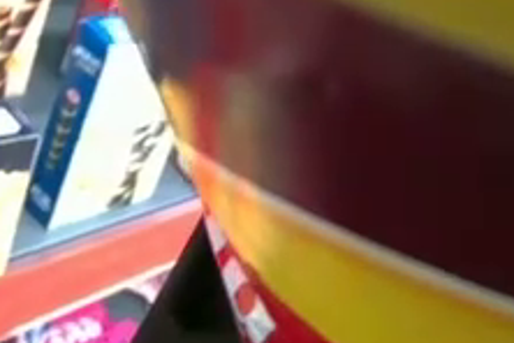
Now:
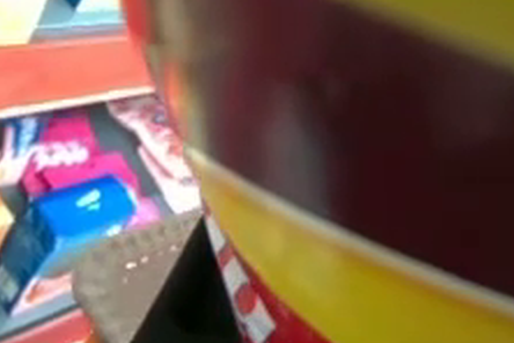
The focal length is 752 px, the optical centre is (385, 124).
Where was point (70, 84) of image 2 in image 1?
[50, 299]
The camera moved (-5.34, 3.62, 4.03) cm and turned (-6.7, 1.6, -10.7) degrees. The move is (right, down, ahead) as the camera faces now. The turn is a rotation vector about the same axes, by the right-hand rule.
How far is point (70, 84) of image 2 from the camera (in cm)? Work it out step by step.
Same point in image 1: (50, 299)
Lens distortion: small
Corrected for the turn = (50, 299) rotated by (6.7, -1.6, 10.7) degrees = (11, 144)
Parallax in y = 144 - 84 = 60 px
Pixels from centre = 144 - 124 = 20 px
Depth = (focal length * move down - pixels from centre * move ahead) / parallax = (752 * 3.62 - 20 * 4.03) / 60 = (2722.24 - 80.6) / 60 = 2641.64 / 60 = 44.0 cm
